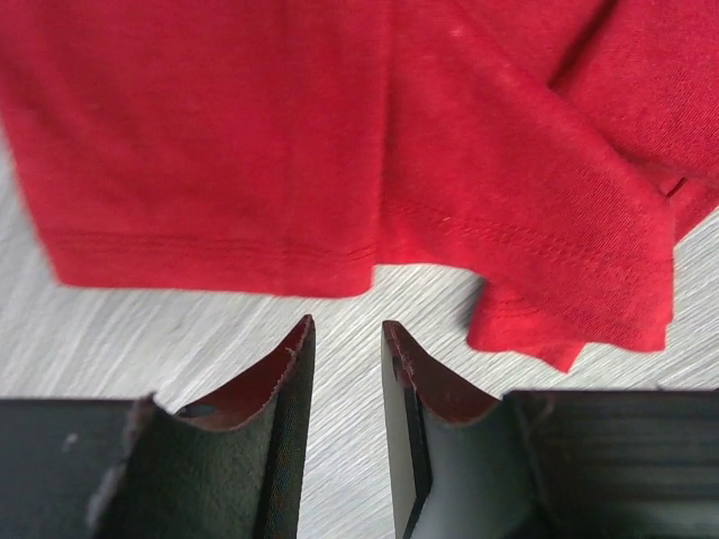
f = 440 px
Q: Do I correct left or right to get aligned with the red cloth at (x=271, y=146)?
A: left
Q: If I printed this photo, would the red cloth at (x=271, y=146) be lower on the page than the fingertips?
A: no
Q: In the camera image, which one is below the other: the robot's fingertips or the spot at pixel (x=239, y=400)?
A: the spot at pixel (x=239, y=400)
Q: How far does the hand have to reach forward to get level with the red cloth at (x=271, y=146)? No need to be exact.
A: 4 cm
